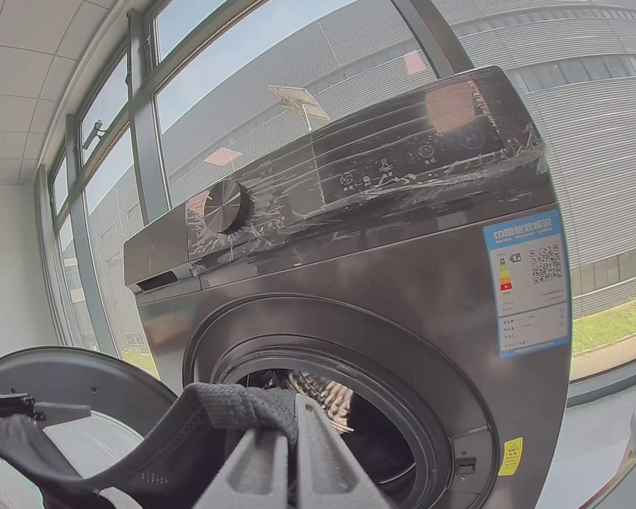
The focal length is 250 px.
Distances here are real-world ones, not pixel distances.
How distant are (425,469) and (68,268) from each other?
3478 millimetres

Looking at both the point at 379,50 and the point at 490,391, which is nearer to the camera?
the point at 490,391

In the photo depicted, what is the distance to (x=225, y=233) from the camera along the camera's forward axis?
25.4cm

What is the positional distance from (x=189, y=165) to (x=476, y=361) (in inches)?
56.46

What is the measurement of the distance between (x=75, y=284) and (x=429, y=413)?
10.527ft

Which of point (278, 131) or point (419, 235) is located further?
point (278, 131)

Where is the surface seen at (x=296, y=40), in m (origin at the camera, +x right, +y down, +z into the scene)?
(-0.069, -0.976, 0.930)

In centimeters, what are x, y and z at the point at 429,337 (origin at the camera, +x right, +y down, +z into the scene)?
(9.7, 7.0, 20.3)

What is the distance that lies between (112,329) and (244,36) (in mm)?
2418

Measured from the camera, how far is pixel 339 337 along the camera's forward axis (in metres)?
0.241

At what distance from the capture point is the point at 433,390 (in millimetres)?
209

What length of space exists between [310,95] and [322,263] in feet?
3.175

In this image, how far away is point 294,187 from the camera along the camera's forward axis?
9.05 inches

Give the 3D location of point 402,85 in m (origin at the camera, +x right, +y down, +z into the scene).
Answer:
(0.318, -0.605, 0.794)

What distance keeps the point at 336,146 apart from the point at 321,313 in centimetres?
15.8

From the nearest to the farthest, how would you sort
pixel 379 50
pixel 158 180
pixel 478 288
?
pixel 478 288, pixel 379 50, pixel 158 180

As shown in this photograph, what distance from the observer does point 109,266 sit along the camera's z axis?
1637 mm

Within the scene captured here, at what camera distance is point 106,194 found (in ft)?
5.264

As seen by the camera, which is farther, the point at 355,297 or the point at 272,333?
the point at 272,333

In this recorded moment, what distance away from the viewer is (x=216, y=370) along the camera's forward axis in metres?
0.320

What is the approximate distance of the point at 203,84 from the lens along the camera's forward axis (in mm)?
1134

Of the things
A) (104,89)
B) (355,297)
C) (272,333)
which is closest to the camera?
(355,297)

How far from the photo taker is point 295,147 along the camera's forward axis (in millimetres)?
234
